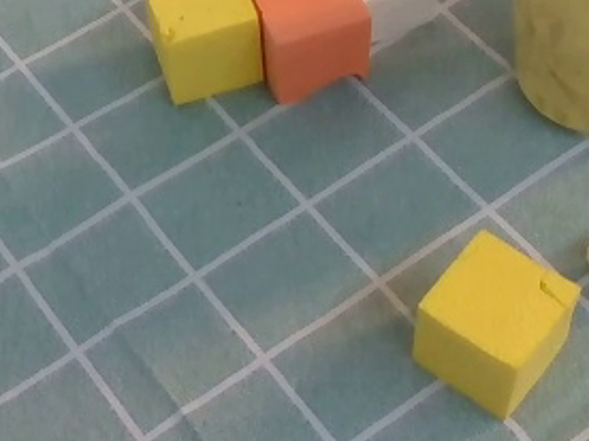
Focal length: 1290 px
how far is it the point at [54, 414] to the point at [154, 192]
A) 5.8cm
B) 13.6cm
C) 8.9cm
C)
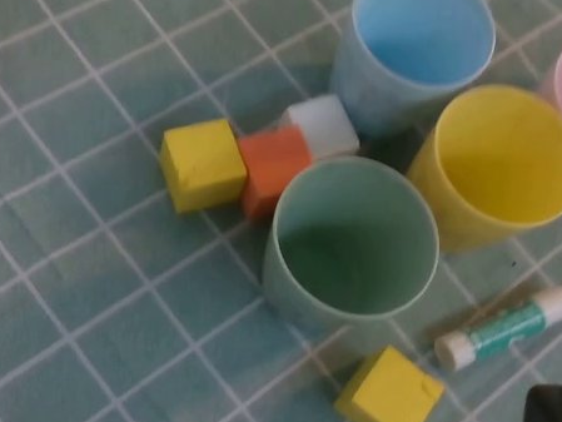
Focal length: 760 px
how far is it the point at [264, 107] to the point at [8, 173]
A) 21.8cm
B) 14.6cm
B)
